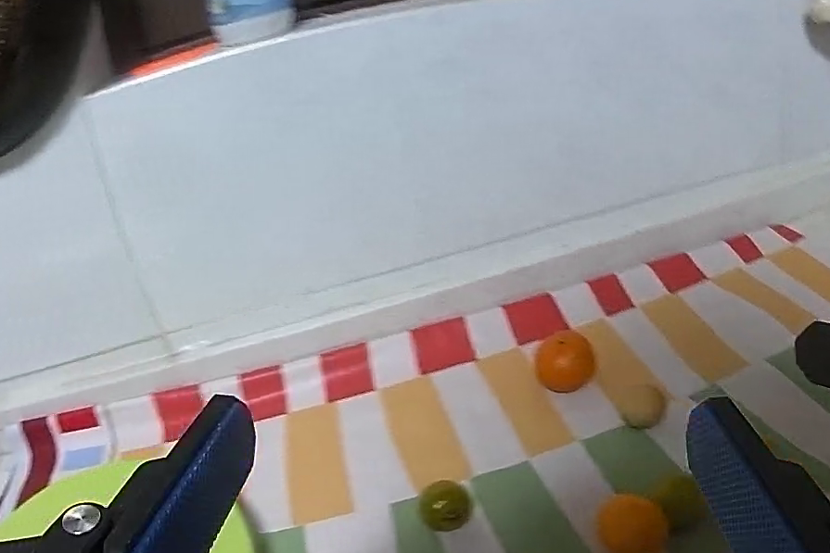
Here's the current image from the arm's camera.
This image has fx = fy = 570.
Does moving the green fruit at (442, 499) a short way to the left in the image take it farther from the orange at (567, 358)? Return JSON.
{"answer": "yes"}
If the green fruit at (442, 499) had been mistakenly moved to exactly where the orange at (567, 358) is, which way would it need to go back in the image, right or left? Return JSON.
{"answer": "left"}
